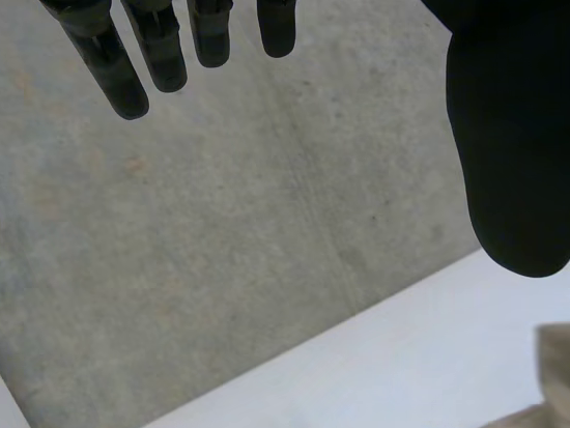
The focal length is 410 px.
(1) distance from camera to the surface at (282, 203)?
[A] 0.278 meters [B] 0.723 meters [C] 0.173 meters [D] 0.449 meters
Solution: B
(2) please estimate depth for the surface at (444, 46)
[A] 0.765 meters [B] 1.080 meters [C] 1.524 meters
Solution: A
(3) How far from the camera would you say the surface at (36, 323) is?
[A] 1.410 meters [B] 0.960 meters [C] 0.653 meters [D] 2.072 meters
Solution: C
(4) How far does the camera sit from the surface at (220, 146)?
[A] 0.693 meters [B] 1.040 meters
Solution: A
(5) Calculate the distance from the surface at (374, 28) to the surface at (302, 190).
[A] 0.326 meters [B] 0.154 meters
Solution: A
